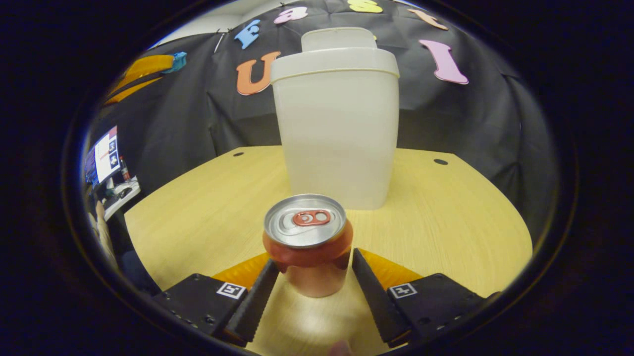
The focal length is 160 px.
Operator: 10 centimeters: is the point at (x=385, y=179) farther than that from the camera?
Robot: Yes.
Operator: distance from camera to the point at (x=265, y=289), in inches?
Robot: Roughly 3.3 inches.
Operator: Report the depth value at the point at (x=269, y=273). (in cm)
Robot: I'd say 10.0 centimeters.
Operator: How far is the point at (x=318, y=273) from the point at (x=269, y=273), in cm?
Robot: Best guess: 4.0 centimeters.
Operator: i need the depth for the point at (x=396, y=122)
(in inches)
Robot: Its depth is about 7.6 inches.
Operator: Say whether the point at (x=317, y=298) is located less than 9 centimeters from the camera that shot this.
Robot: No.
